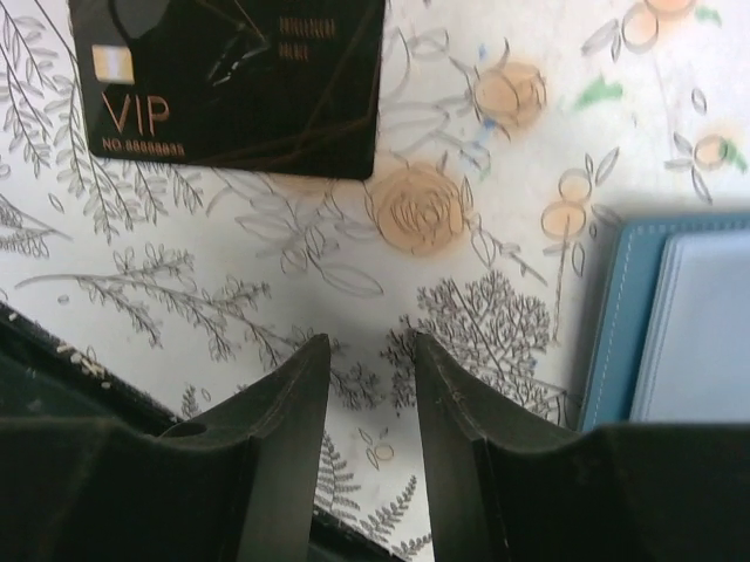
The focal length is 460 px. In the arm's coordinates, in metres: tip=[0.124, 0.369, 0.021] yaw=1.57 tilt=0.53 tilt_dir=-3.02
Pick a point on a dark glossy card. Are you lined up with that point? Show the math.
Dark glossy card: pixel (246, 84)
Going straight down, the gripper lands at: (372, 340)
Offset right in the picture ≈ -0.035 m
Offset up in the picture ≈ 0.079 m
Picture right, in the arm's axes = (cos(yaw), sin(yaw)) = (cos(1.57), sin(1.57)) = (0.001, 1.000)
Picture up, in the arm's axes = (-sin(yaw), cos(yaw)) = (-1.000, 0.001)
Move = offset right × picture right + offset up × picture up = -0.035 × (0.001, 1.000) + 0.079 × (-1.000, 0.001) = (-0.079, -0.035) m
New position = tip + move = (0.124, 0.369) + (-0.079, -0.035) = (0.045, 0.334) m
Length of the move = √((-0.079)² + (-0.035)²) = 0.086 m
Lined up (within 0.02 m)? 0.086 ≥ 0.02, so no
